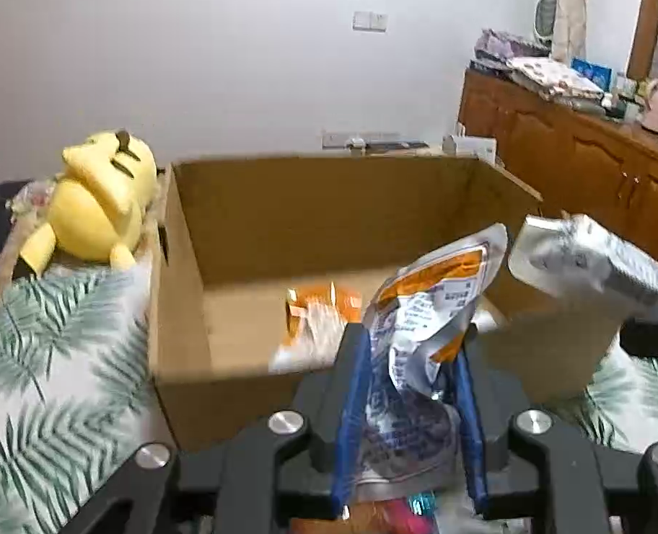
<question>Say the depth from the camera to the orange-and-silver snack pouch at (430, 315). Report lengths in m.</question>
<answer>0.121</answer>
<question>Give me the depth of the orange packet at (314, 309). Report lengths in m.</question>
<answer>0.382</answer>
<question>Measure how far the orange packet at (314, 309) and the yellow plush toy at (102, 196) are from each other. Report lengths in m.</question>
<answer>0.646</answer>
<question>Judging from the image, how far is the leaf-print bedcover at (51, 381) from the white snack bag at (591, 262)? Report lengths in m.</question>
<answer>0.375</answer>
